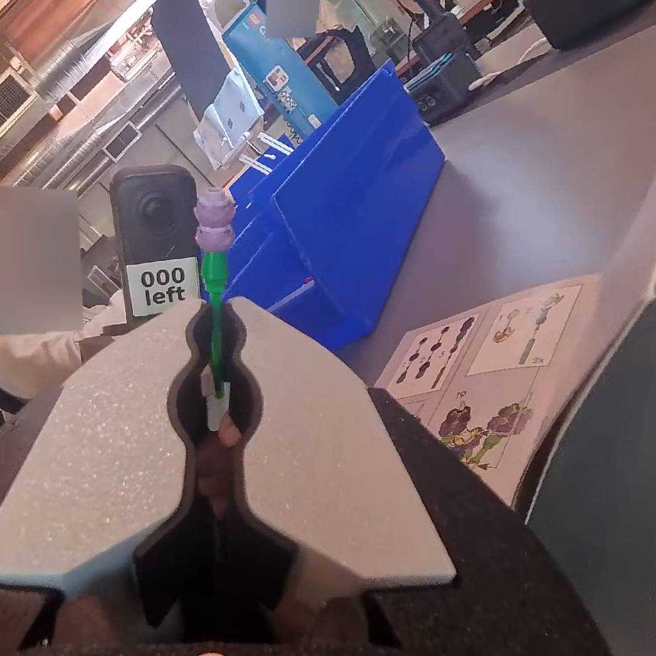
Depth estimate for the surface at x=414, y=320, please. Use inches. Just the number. 11.7
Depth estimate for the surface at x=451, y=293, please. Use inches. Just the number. 11.5
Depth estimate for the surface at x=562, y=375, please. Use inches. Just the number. 7.1
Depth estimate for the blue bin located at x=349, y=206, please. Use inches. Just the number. 13.2
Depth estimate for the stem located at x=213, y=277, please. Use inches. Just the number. 4.8
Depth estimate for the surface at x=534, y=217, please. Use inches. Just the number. 11.7
